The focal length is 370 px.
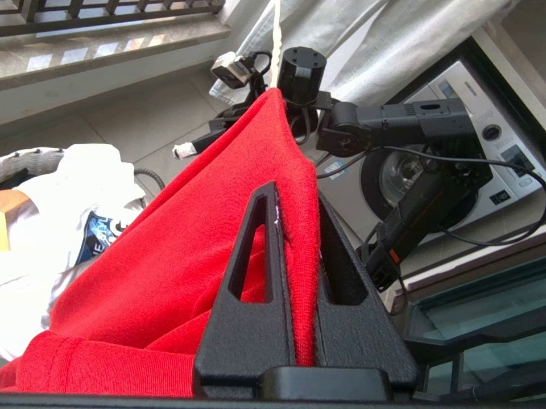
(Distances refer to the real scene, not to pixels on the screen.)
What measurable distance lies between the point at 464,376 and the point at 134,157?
3.743ft

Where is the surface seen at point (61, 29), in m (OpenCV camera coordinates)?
(-0.543, -0.451, 0.919)

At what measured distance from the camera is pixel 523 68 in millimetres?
1703

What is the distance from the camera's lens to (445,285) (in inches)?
66.73

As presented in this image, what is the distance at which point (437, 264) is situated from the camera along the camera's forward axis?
1.769 metres

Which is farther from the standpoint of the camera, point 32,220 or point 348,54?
point 348,54

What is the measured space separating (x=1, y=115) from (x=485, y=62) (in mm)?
1601

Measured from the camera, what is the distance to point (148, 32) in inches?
47.26

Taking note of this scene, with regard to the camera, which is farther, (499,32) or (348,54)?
(499,32)

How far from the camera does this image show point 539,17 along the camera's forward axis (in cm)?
165.5

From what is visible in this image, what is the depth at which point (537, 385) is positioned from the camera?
1.031 feet

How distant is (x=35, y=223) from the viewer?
64.0 cm

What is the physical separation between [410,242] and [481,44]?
116.1cm

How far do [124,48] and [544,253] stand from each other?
164.6cm

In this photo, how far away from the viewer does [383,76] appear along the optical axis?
0.864 metres

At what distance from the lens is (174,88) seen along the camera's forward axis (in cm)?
154.0

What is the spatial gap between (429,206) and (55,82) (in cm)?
96.9

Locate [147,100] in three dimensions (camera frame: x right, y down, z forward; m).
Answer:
(-0.488, -0.403, 1.412)

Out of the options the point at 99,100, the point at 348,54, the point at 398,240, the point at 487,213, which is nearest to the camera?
the point at 398,240

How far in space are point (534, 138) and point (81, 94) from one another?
164.4 centimetres

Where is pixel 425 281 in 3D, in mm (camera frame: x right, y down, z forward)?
(711, 361, 1755)

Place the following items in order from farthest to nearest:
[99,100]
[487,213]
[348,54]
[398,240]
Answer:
[487,213], [99,100], [348,54], [398,240]
